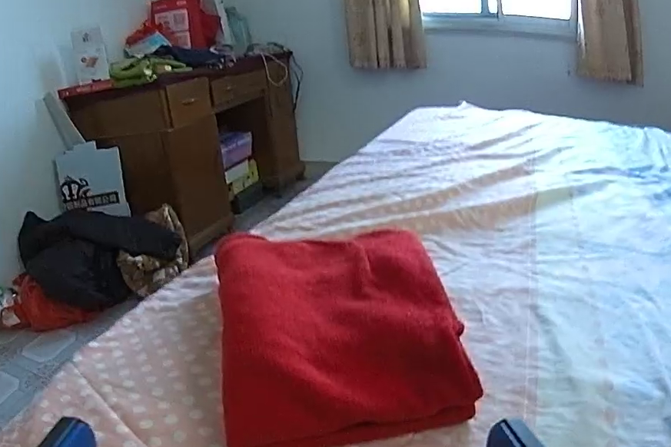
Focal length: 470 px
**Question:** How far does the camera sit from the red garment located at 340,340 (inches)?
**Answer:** 12.9

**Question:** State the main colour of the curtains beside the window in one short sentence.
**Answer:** The curtains are tan.

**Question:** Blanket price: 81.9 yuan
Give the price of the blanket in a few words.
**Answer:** 81.9 yuan

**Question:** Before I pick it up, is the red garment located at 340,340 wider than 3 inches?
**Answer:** Yep.

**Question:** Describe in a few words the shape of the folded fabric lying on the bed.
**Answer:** Roughly rectangular

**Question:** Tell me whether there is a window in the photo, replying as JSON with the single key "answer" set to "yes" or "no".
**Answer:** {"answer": "yes"}

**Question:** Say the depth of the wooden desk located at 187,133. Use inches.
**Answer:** 65.7

